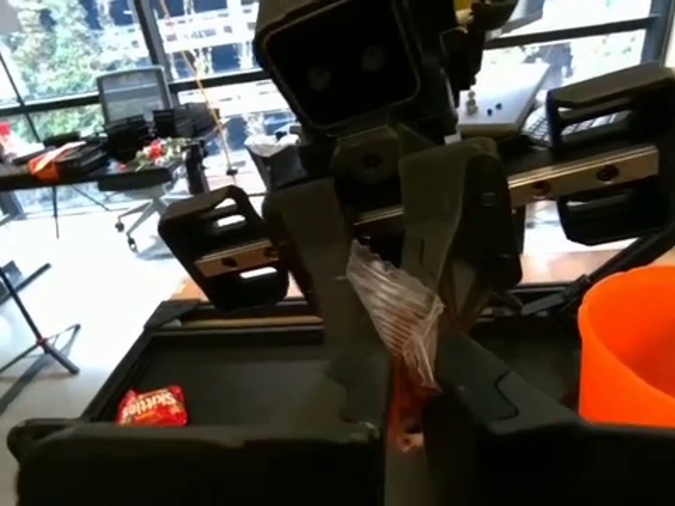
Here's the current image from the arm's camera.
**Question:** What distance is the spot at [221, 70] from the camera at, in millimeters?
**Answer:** 3109 mm

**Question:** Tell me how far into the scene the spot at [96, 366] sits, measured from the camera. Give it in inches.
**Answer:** 74.9 in

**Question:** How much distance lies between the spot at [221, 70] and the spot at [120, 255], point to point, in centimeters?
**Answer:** 140.5 cm

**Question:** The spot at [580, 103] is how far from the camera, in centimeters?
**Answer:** 13.1 cm

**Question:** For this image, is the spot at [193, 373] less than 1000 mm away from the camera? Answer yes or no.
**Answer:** yes

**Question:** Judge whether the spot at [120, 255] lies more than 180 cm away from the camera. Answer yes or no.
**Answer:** yes

